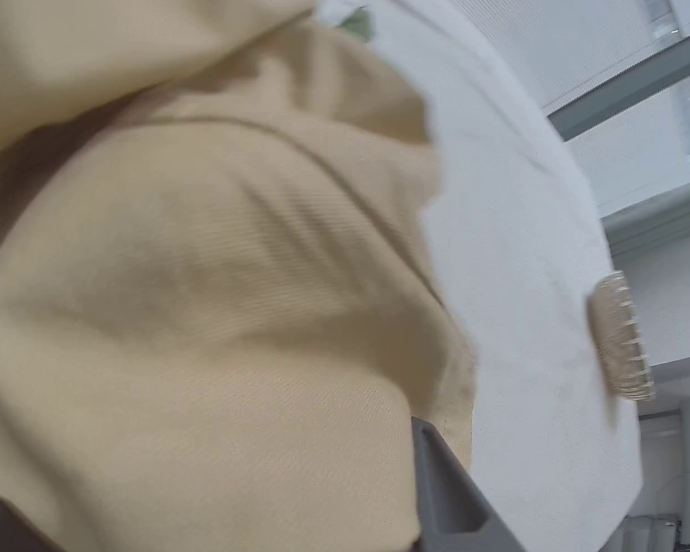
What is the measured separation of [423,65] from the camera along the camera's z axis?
320 millimetres

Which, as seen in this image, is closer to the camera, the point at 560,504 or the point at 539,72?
the point at 560,504

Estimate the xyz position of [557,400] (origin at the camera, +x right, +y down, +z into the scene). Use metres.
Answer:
(0.248, 0.152, 0.272)

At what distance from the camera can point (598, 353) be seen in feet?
1.262

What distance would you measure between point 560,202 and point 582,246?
130mm

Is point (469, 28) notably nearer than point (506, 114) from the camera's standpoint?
No

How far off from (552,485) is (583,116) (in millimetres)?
1422

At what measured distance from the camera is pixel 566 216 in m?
0.524

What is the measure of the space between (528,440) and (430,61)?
0.485 metres

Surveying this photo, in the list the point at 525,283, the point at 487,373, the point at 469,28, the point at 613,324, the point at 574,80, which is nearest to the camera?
the point at 487,373

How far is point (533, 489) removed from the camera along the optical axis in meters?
0.205

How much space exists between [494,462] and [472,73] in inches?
23.11

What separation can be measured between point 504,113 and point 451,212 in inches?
15.37

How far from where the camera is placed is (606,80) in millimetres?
798

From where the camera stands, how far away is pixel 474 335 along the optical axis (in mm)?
217

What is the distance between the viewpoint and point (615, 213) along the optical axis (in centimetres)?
120.6

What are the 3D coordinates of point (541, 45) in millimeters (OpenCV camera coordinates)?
(759, -948, 798)

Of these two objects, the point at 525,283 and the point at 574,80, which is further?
the point at 574,80

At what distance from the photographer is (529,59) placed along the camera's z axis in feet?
2.847

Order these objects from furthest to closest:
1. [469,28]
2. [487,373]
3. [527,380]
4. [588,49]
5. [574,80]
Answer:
[574,80]
[588,49]
[469,28]
[527,380]
[487,373]

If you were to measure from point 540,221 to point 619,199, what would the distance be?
4.899ft

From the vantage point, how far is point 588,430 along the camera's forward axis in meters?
0.302

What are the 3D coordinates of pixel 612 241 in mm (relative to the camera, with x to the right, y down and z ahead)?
(1594, -208, 1281)
